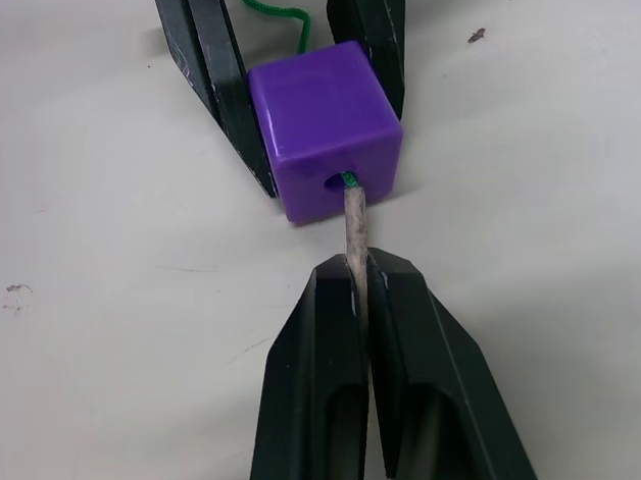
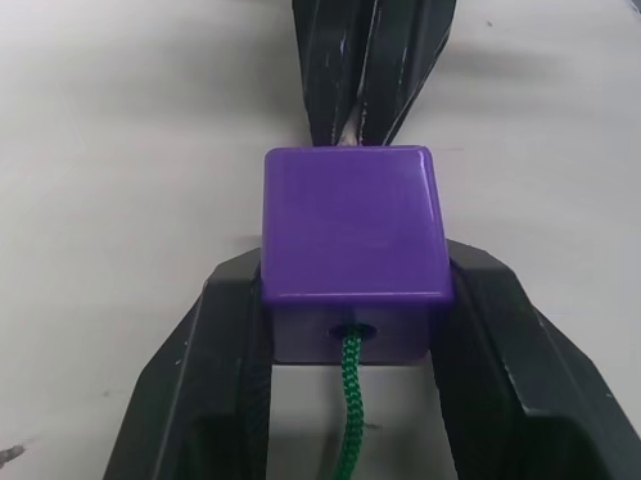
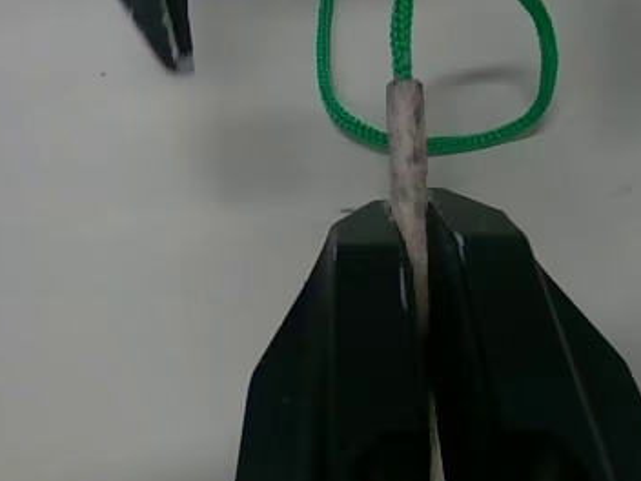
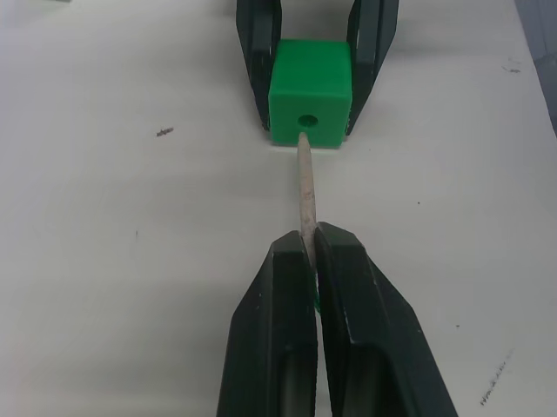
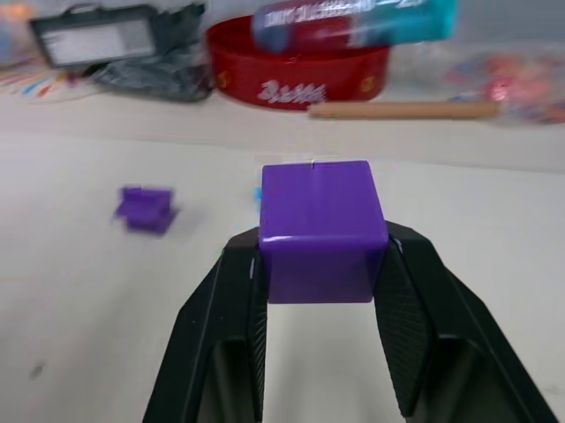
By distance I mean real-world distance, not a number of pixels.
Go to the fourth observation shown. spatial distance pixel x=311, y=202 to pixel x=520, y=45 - 132 mm.
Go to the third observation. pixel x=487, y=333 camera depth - 66 mm.
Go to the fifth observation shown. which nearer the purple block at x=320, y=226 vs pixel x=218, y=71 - The purple block at x=320, y=226.
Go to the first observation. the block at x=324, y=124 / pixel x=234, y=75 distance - 26 mm.
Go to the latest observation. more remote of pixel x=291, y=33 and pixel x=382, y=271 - Pixel x=291, y=33.
